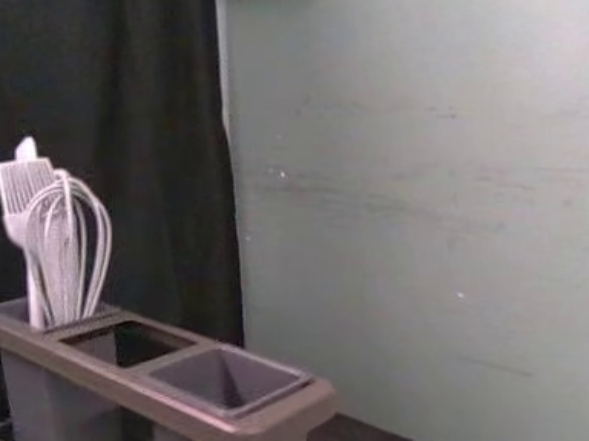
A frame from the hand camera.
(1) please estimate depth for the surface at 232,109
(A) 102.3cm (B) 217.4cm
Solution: A
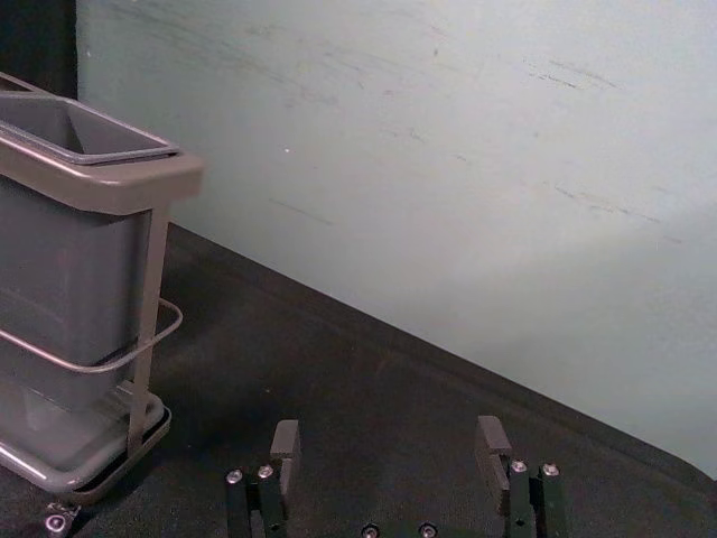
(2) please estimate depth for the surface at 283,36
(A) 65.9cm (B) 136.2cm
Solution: A
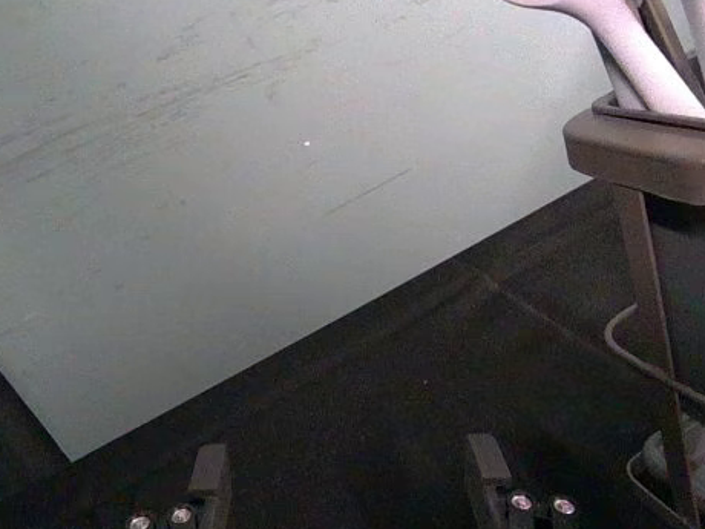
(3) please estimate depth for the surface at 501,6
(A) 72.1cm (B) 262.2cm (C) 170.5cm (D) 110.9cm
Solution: A
